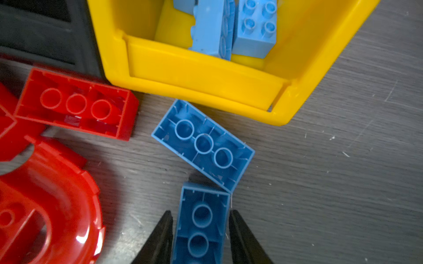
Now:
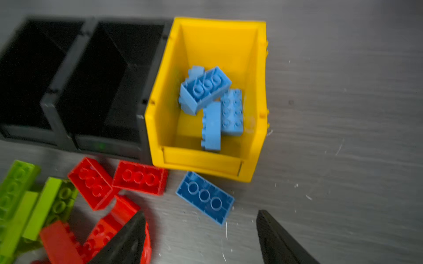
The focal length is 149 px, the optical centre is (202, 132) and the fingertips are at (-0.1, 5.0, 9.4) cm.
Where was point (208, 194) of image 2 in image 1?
[210, 141]
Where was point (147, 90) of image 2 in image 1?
out of view
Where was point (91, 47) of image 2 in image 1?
out of view
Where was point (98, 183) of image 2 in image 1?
out of view
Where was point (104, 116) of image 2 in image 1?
out of view
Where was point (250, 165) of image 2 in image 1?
[301, 93]
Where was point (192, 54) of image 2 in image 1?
out of view
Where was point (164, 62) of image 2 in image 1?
out of view
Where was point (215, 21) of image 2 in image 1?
out of view
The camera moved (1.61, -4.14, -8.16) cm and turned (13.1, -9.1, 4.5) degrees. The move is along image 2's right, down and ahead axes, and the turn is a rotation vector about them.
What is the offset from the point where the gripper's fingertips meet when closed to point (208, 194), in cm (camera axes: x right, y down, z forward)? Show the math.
Match in image 1: (210, 141)
Lens distortion: small
Without the rotation = (210, 141) rotated by (-13.1, 9.1, -4.5) degrees = (237, 175)
Parallax in x = 237 − 208 = 29 px
Pixels from centre = 237 − 202 = 35 px
Depth = (focal length × move right − pixels from centre × move ahead) / parallax = (149 × 1.61 − 35 × (-8.16)) / 29 = (239.89 − (-285.6)) / 29 = 525.49 / 29 = 18.1 cm
Right of the camera ≈ 0.7 cm
Down from the camera ≈ 7.0 cm
From the fingertips = (right, down, depth) − fingertips = (0.7, 7.0, 18.1) − (-0.1, 5.0, 9.4) = (0.8, 2.0, 8.7) cm
Between the fingers? no
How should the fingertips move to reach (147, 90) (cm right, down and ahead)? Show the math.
Match in image 1: out of view, so can't triangulate
Estimated depth ≈ 16.2 cm
Right of the camera ≈ -6.1 cm
Down from the camera ≈ -4.3 cm
From the fingertips = (right, down, depth) − fingertips = (-6.1, -4.3, 16.2) − (-0.1, 5.0, 9.4) = (-6.0, -9.3, 6.8) cm
Between the fingers? no
